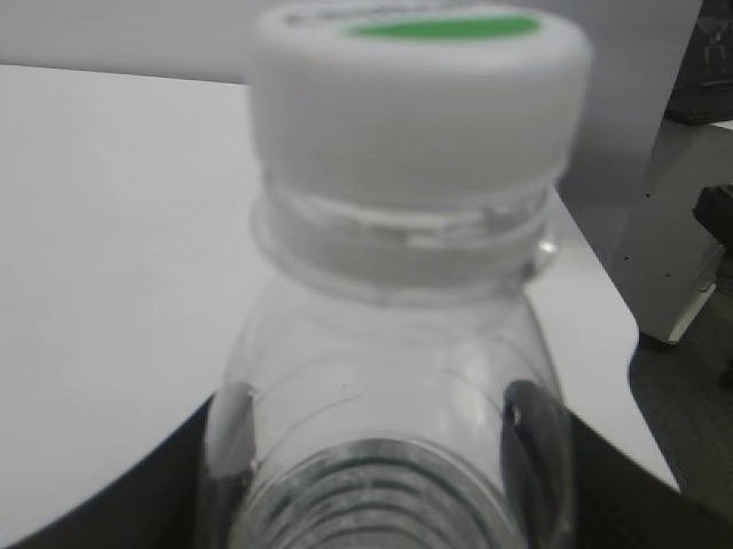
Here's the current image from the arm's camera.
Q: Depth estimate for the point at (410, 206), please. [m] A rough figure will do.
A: 0.42 meters
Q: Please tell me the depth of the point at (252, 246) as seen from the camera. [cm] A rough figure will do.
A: 35 centimeters
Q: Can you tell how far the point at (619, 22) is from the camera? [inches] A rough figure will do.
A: 22 inches
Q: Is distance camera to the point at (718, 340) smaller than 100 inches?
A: yes
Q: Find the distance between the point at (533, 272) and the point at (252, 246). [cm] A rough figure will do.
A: 17 centimeters
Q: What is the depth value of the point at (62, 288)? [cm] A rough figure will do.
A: 30 centimeters
